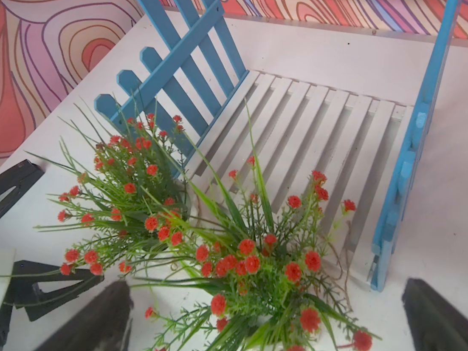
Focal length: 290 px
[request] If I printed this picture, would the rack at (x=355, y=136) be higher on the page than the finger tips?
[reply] Yes
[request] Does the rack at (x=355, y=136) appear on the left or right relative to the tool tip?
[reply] Right
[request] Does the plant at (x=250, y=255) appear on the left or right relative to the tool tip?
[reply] Left
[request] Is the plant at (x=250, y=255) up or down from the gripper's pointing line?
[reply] Down
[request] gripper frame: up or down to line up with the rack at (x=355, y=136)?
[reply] Down
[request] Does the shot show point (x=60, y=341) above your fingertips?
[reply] No
